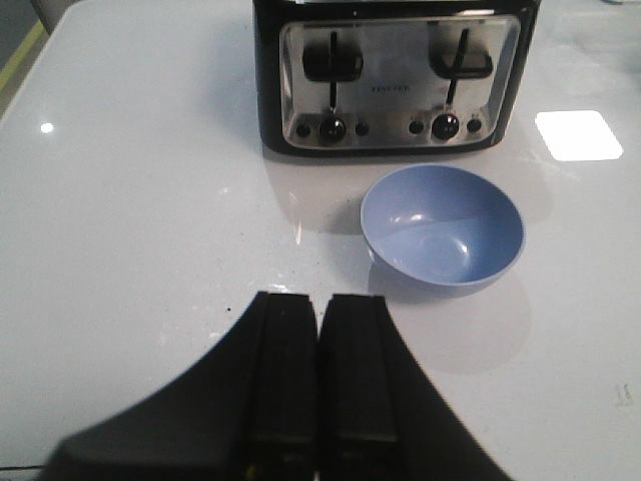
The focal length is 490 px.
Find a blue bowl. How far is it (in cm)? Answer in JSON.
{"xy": [443, 228], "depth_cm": 46.5}
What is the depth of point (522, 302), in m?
0.420
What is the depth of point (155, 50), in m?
0.691
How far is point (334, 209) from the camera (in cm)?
49.3
